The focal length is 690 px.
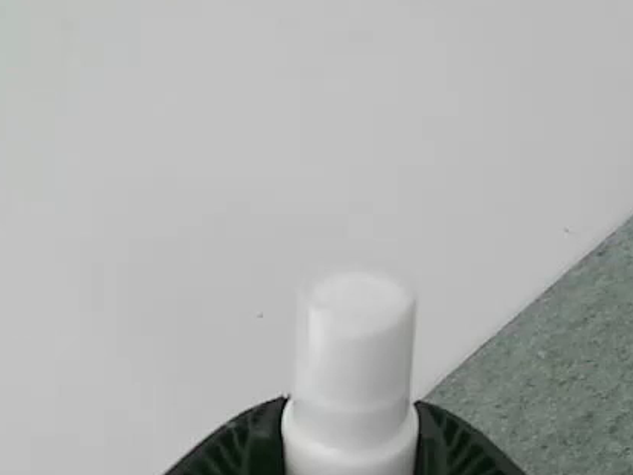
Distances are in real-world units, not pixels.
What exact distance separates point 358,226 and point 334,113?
71 millimetres

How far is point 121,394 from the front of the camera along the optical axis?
43.9cm

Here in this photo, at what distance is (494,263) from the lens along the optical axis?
1.494ft

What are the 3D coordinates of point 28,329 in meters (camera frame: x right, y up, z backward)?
(-0.166, -0.054, -0.412)

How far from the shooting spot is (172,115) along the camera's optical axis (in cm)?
38.9

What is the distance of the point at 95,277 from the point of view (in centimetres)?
41.2

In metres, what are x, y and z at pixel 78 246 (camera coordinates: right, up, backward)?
(-0.133, -0.006, -0.400)

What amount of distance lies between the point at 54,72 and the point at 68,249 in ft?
0.312

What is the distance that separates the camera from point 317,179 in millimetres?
416

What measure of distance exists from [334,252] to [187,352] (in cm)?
11.2

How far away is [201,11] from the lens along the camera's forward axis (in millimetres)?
379

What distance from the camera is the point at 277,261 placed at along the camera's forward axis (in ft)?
1.402

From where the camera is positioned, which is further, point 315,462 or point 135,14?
point 135,14

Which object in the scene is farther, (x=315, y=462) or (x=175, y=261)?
(x=175, y=261)

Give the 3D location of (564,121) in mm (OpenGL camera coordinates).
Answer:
(158, 74, -436)

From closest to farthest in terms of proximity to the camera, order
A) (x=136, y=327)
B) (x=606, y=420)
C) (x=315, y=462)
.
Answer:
(x=315, y=462) → (x=606, y=420) → (x=136, y=327)

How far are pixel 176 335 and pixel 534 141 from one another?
0.256 m

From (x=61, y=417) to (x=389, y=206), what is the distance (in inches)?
9.56

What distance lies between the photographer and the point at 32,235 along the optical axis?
394 millimetres

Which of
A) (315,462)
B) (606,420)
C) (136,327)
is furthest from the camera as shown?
(136,327)

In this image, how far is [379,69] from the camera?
1.327 ft

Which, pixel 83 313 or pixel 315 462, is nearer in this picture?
pixel 315 462

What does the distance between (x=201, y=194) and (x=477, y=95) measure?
17.6 cm
